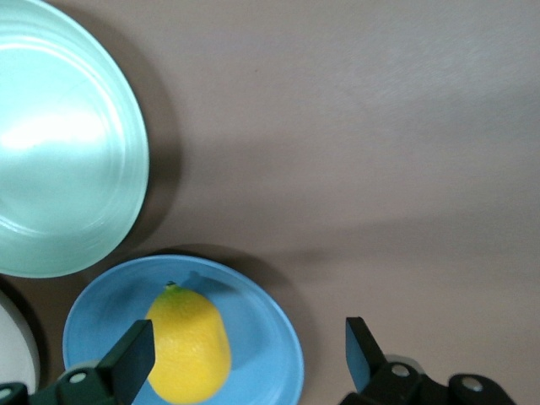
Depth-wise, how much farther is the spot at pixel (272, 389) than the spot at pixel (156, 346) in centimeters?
4.6 centimeters
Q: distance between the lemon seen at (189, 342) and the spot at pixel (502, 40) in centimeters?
28.8 centimeters
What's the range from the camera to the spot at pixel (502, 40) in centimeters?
20.9 centimeters
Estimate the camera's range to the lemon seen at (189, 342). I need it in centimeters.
22.5 centimeters
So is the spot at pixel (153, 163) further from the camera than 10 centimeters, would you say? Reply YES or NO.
YES
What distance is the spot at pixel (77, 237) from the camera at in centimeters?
25.3 centimeters
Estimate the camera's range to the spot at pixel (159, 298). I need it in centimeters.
24.3 centimeters
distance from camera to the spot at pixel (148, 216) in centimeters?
25.7 centimeters
